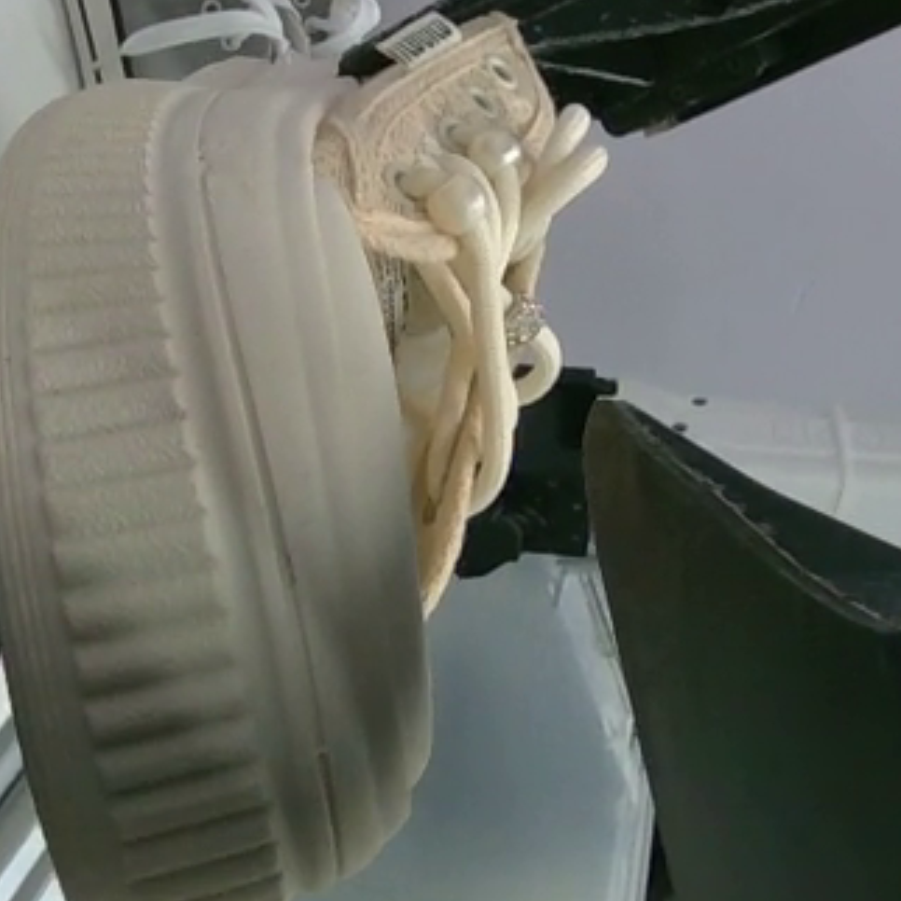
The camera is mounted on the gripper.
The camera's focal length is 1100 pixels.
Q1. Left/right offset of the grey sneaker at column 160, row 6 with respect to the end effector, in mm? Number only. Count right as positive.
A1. -62

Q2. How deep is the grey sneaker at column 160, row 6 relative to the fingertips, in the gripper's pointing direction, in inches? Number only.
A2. 12.1

